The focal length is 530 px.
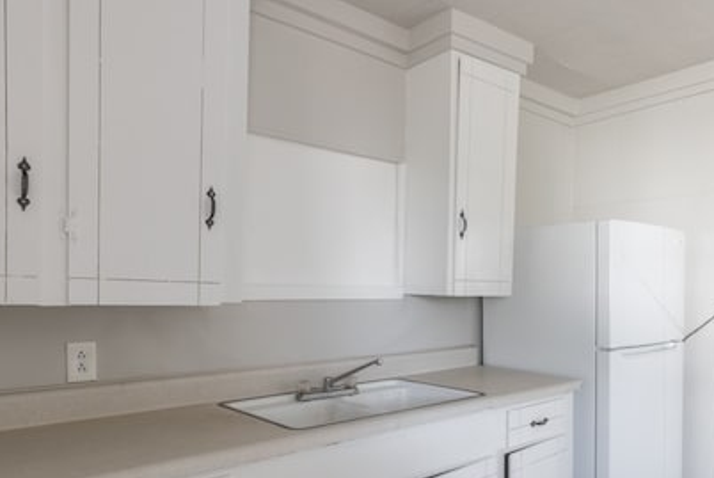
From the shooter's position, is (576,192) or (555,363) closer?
(555,363)

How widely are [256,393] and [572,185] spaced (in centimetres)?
228

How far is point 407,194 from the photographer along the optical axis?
2.41 metres

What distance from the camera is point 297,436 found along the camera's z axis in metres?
1.40

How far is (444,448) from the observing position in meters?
1.71

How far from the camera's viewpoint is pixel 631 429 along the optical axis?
84.3 inches

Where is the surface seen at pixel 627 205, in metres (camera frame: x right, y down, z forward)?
(1.53, -0.19, 2.89)

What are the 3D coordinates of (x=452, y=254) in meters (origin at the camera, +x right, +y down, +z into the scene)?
(0.40, 0.07, 2.21)

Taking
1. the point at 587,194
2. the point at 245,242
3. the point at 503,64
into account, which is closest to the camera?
the point at 245,242

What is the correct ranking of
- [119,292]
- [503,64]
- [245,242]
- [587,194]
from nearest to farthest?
[119,292] < [245,242] < [503,64] < [587,194]

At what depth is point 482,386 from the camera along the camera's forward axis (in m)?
2.08

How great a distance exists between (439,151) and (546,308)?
85 centimetres

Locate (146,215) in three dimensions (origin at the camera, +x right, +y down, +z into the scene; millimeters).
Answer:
(-555, -56, 1505)

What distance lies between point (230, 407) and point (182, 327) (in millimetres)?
311

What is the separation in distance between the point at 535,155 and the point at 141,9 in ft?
7.04

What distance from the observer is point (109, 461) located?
1220mm

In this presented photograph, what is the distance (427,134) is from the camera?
7.65 ft

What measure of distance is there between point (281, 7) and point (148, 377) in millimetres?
1404

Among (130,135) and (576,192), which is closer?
(130,135)

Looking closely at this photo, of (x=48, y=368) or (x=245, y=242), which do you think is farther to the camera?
(x=245, y=242)

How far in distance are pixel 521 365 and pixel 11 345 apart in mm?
1971

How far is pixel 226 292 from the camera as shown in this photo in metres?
1.64

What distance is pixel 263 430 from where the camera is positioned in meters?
1.46
